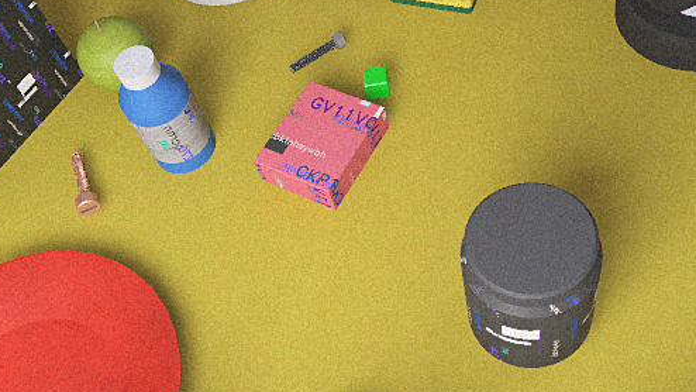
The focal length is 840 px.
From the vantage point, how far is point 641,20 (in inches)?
24.79

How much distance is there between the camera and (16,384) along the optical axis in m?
0.599

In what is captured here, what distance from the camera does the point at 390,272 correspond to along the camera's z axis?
0.595m

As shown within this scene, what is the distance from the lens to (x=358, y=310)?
58.4 centimetres

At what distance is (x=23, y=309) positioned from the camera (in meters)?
0.627

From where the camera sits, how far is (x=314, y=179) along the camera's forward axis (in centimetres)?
61.7

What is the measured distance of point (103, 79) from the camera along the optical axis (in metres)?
0.699

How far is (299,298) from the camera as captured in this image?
59.8 cm

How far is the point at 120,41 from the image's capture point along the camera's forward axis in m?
0.691
